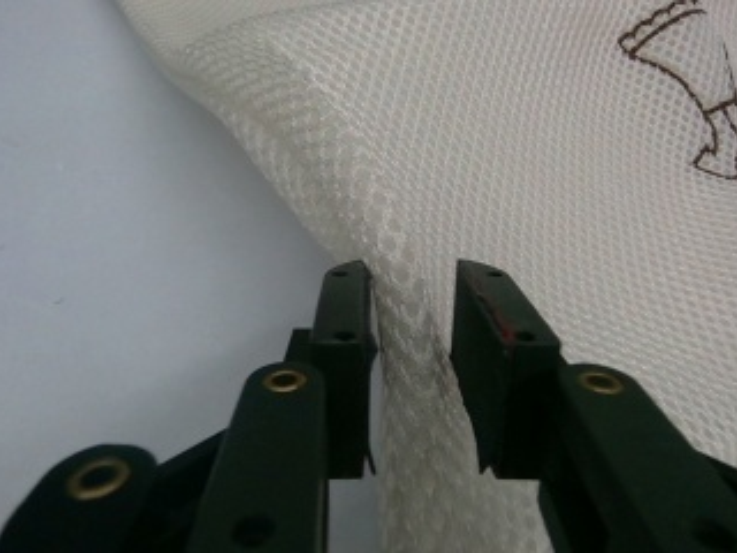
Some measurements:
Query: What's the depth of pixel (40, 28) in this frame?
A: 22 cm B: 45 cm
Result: A
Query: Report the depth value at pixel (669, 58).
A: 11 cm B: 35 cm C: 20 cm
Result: C
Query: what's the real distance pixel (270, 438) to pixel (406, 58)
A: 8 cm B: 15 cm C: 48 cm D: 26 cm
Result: B
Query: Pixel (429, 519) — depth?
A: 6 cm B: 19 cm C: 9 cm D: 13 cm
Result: C
